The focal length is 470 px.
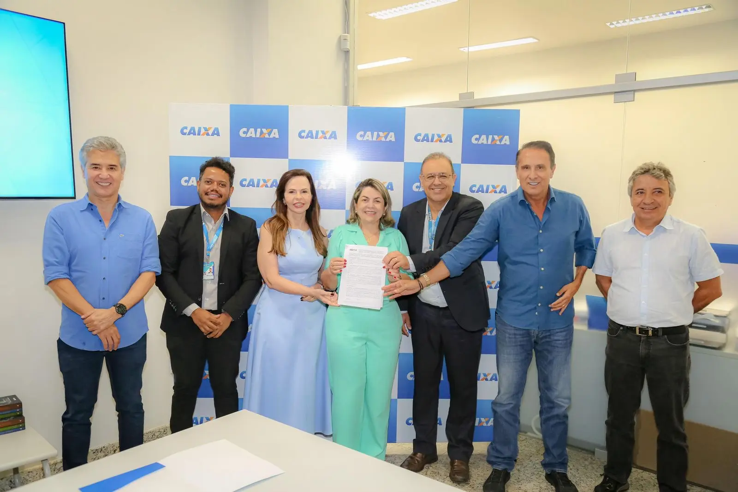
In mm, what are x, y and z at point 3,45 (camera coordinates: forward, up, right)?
(2861, 1206, -2201)

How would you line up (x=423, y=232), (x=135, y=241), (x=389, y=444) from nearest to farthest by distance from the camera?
(x=135, y=241) → (x=423, y=232) → (x=389, y=444)

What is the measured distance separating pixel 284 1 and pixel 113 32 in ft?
5.37

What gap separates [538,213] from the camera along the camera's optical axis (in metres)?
2.97

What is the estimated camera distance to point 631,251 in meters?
2.81

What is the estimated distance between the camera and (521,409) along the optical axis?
403 centimetres

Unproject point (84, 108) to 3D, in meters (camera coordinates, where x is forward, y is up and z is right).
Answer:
(3.36, 0.97, -2.02)

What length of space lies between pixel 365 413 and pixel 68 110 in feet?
9.15

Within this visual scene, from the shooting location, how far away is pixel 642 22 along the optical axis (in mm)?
3648

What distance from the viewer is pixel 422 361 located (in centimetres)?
319

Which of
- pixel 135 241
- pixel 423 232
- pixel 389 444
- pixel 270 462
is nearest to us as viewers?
pixel 270 462

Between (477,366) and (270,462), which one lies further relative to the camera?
(477,366)

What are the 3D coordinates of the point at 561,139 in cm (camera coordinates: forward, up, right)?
(409, 92, 166)

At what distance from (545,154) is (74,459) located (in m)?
3.20

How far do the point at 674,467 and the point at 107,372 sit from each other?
12.7 ft

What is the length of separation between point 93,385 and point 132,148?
187 cm

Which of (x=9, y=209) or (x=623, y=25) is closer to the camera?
(x=9, y=209)

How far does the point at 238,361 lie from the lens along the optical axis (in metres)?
3.07

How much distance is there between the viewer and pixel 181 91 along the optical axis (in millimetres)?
3977

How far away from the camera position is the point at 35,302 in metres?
3.20

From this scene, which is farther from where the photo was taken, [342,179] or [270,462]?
[342,179]

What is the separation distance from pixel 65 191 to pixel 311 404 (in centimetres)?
217

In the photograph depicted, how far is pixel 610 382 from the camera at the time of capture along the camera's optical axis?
114 inches
